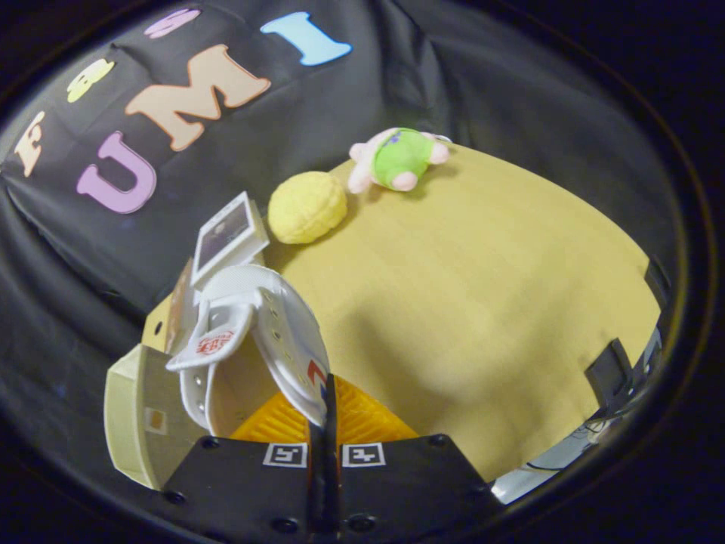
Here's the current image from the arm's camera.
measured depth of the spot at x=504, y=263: 0.29 m.
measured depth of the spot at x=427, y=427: 0.20 m.
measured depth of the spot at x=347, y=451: 0.06 m.
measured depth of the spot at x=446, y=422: 0.19 m.
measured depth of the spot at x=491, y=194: 0.38 m.
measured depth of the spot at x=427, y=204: 0.43 m.
